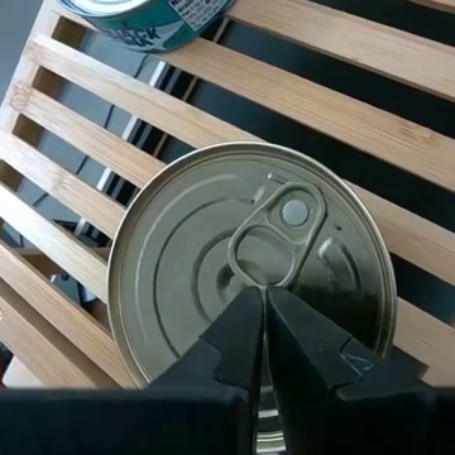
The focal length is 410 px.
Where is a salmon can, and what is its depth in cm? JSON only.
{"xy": [153, 25], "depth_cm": 15.5}
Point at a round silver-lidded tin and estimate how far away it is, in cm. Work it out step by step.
Location: (245, 216)
Edge pixels: (109, 275), (381, 238)
Size in pixels = √((381 − 109)² + (275 − 238)²) = 275 px
Physical size ≈ 8.3 cm
Depth = focal length × physical size ÷ size in pixels = 410 × 8.3 ÷ 275 = 12.4 cm
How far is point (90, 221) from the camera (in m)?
0.19
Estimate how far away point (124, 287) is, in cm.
13.1
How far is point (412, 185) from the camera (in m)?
0.14
